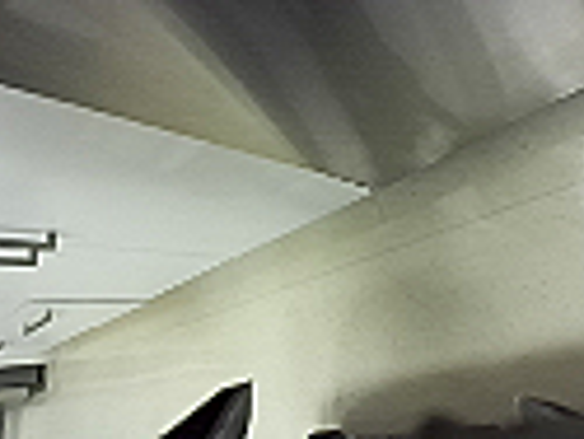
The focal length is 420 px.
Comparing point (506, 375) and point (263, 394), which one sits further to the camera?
point (263, 394)

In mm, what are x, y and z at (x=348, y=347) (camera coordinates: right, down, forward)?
(125, 286, 930)

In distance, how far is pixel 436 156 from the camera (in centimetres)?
72.2

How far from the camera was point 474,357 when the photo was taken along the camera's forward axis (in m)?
0.739

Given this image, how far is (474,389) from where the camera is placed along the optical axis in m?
0.731

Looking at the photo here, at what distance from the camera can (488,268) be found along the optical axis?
74.2 centimetres

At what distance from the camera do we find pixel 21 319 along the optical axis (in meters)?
1.432

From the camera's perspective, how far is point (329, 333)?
97.3 centimetres

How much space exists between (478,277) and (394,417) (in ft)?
1.074

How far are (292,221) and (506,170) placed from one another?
0.433 m

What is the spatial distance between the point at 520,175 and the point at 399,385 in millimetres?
464

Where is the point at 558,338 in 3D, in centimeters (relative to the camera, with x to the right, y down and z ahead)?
(43.0, 19.3, 65.7)

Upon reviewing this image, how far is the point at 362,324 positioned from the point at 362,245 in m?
0.174

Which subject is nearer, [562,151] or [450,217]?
[562,151]

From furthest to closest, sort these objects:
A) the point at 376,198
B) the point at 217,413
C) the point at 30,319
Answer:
the point at 30,319
the point at 376,198
the point at 217,413

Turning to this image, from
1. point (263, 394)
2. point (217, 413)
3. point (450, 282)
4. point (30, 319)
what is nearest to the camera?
point (217, 413)

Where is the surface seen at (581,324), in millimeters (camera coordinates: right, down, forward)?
(458, 167, 640)

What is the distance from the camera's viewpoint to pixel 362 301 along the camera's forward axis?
0.920 m

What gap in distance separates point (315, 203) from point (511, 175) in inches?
14.29

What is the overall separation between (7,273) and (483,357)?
1004 mm

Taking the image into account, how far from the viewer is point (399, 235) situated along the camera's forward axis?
0.873 metres

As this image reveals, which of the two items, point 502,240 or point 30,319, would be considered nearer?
point 502,240

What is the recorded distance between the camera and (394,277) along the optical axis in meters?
0.870
